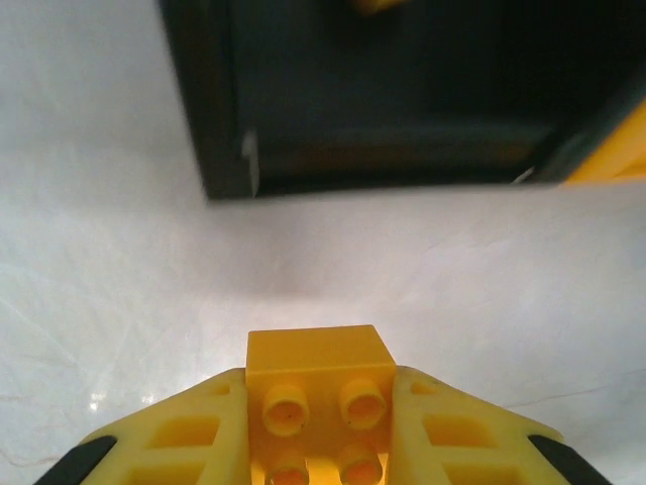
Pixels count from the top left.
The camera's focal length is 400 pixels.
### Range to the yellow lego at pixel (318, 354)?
About 8.5 centimetres.

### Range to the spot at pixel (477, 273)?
About 17.1 centimetres.

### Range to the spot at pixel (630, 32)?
About 9.8 centimetres.

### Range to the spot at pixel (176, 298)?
About 15.0 centimetres.

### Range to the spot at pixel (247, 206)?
About 14.9 centimetres.

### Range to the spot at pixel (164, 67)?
About 13.6 centimetres.

